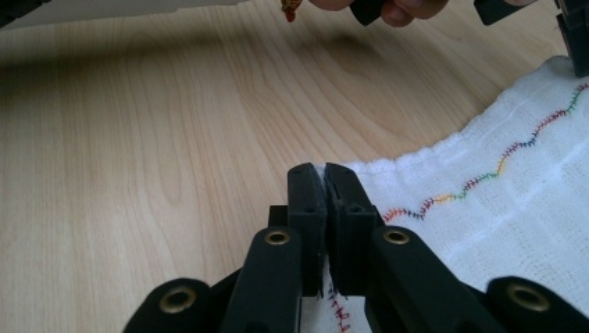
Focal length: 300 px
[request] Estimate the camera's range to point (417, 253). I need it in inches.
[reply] 2.5
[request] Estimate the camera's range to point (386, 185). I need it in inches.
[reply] 6.0
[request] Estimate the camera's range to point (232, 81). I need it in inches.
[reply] 7.2
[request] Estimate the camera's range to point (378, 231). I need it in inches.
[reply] 2.8
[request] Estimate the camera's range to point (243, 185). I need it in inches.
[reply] 5.9
